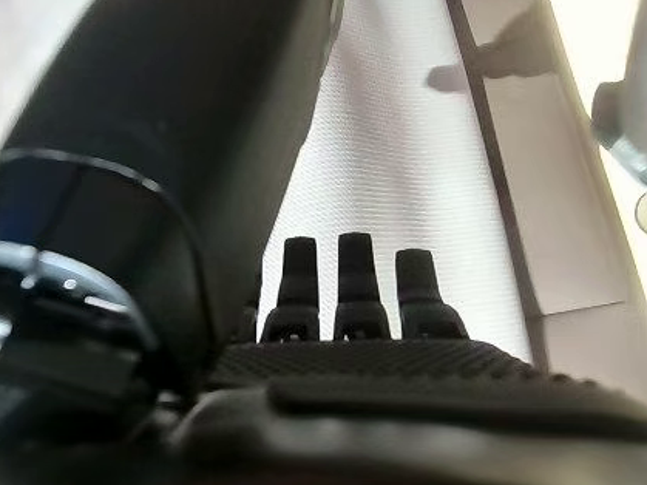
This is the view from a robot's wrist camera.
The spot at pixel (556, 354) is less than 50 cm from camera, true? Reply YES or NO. YES
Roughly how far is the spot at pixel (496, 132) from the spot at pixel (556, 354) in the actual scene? 17 cm
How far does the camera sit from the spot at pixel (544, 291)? 35 cm
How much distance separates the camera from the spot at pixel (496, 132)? 37 cm
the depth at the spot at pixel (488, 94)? 38 cm
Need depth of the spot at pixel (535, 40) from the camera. 38 cm
